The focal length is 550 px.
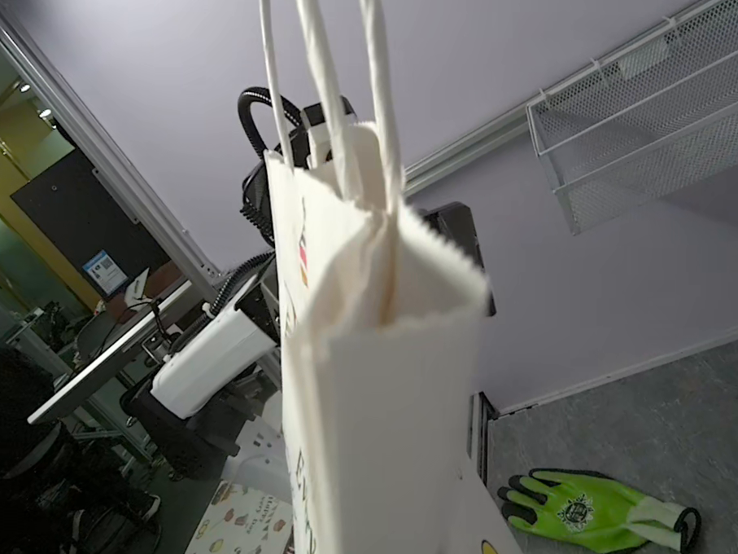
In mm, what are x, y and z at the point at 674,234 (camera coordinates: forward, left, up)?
(712, -397, 52)

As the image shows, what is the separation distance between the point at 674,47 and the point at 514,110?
0.582 feet

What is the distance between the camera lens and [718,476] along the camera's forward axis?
60.6 centimetres

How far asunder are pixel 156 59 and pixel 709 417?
836 millimetres

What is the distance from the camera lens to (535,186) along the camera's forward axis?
2.361 feet

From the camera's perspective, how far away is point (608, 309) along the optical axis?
77.6 centimetres

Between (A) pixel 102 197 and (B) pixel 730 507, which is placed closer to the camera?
(B) pixel 730 507

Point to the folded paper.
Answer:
(376, 437)

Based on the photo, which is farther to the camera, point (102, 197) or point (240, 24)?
point (102, 197)

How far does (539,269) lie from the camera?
0.771 meters

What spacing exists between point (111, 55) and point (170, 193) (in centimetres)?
19.8

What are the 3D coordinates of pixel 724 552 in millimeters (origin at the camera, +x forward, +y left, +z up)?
(546, -354, -256)

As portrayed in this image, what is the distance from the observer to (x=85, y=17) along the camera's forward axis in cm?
74.7

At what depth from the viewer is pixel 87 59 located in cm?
77.9

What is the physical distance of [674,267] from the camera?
0.730 metres

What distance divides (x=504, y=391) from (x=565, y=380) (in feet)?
0.309

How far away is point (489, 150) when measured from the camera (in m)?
0.700

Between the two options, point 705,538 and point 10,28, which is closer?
point 705,538
